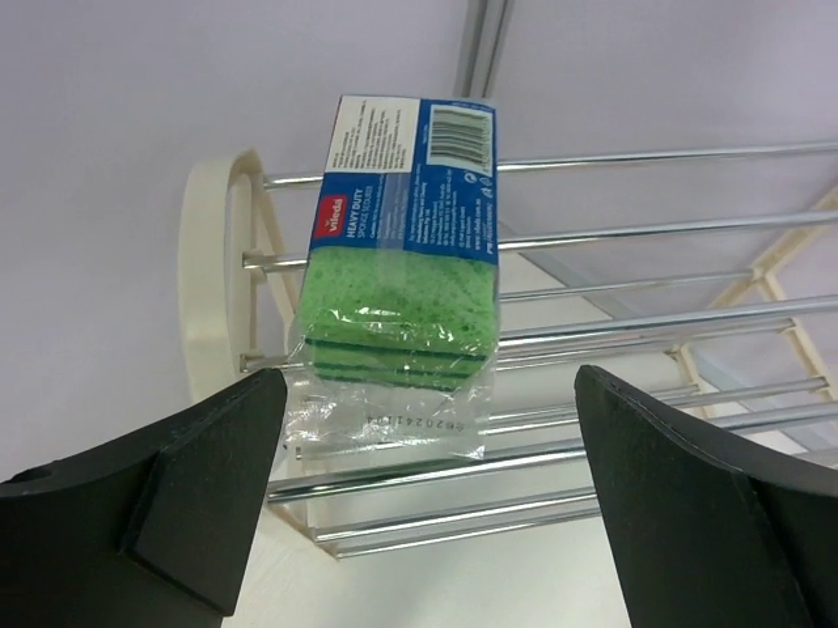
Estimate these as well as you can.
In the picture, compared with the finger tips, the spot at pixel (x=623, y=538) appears lower.
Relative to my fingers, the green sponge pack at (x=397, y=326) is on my left.
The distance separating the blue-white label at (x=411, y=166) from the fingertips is 10.3 cm.
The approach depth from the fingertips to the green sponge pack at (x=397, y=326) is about 3.4 cm.
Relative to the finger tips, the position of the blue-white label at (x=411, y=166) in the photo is higher.
